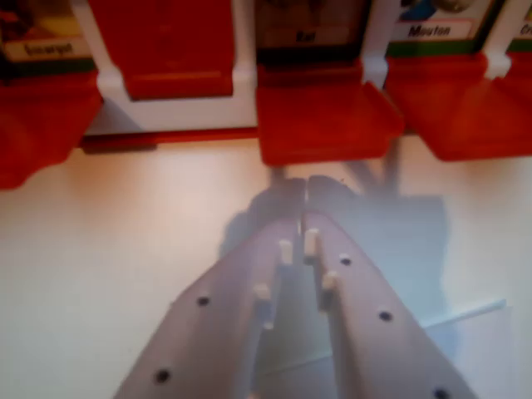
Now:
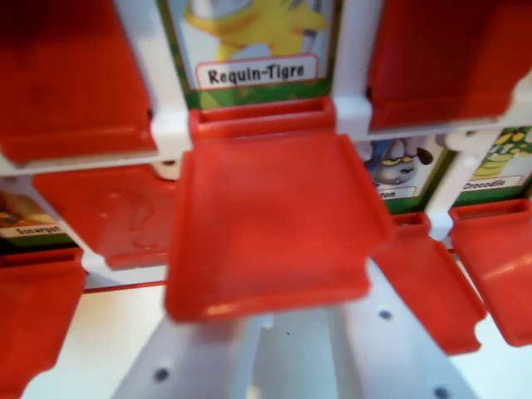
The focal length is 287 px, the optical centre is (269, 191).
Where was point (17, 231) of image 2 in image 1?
[25, 49]
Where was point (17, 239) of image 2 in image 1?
[23, 64]
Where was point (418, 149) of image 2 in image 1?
out of view
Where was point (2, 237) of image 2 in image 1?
[8, 59]
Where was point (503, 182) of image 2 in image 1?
out of view
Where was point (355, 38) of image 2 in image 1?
out of view
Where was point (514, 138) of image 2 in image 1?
out of view
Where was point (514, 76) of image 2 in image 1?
out of view
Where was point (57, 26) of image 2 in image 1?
out of view
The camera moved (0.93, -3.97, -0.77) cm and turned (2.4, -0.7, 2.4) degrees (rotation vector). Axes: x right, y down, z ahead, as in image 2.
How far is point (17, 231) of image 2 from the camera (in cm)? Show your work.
Same point in image 1: (25, 49)
Lens distortion: small
Without the rotation = (25, 49) rotated by (-2.4, 0.7, -2.4) degrees = (30, 75)
Parallax in y = 75 - 231 = -156 px
Pixels from centre = 75 - 191 = -116 px
Depth = (focal length * move down - pixels from centre * move ahead) / parallax = (287 * (-3.97) - (-116) * (-0.77)) / (-156) = (-1139.39 - 89.32) / (-156) = -1228.71 / (-156) = 7.9 cm
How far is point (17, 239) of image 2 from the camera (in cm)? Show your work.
Same point in image 1: (23, 64)
Lens distortion: small
Without the rotation = (23, 64) rotated by (-2.4, 0.7, -2.4) degrees = (28, 89)
Parallax in y = 89 - 239 = -150 px
Pixels from centre = 89 - 191 = -102 px
Depth = (focal length * move down - pixels from centre * move ahead) / parallax = (287 * (-3.97) - (-102) * (-0.77)) / (-150) = (-1139.39 - 78.54) / (-150) = -1217.93 / (-150) = 8.1 cm
